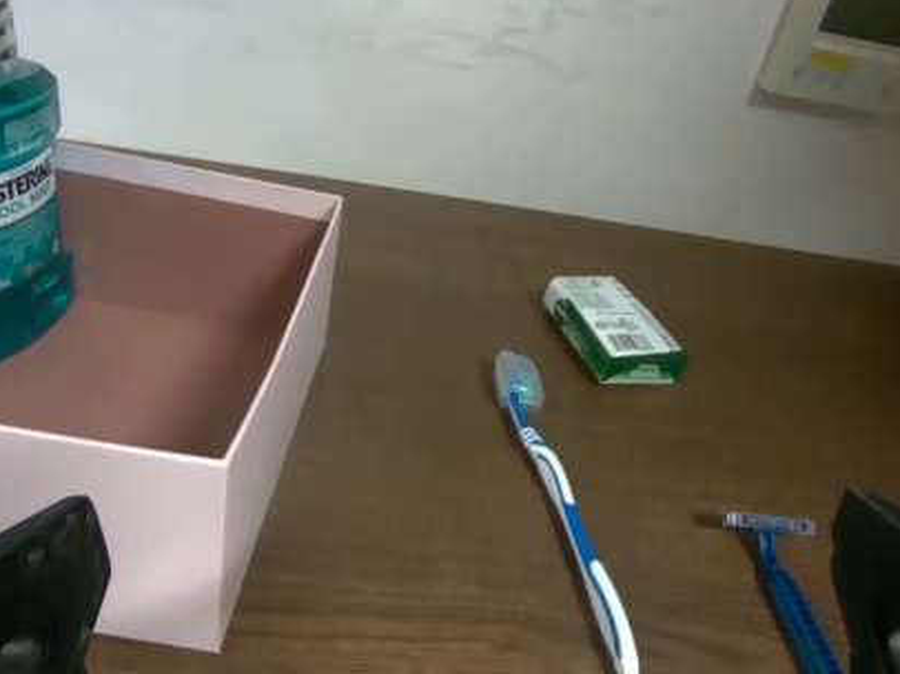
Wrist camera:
Check the distance from my fingertips to the toothbrush at pixel (517, 378). Measure in cm. Tell me briefly. -> The Euclidean distance from the gripper fingertips to the toothbrush at pixel (517, 378) is 30.4 centimetres.
